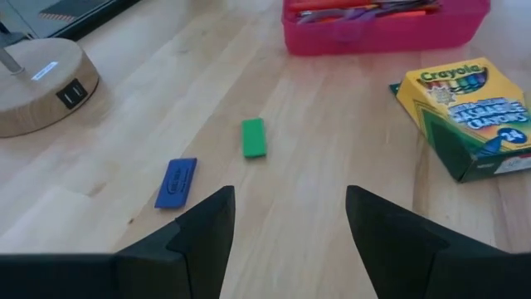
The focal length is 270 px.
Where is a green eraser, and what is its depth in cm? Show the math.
Pixel: (255, 138)
Endpoints: (242, 138), (266, 137)
Apparent size = √((266 - 242)² + (138 - 137)²) = 24 px
Physical size ≈ 2.0 cm
Distance = focal length · physical size / apparent size = 270 · 2.0 / 24 = 22.5 cm
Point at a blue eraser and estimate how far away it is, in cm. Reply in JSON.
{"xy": [176, 183], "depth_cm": 20.9}
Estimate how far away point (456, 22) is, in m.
0.27
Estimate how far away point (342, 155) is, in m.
0.22
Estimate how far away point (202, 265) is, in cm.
7.1
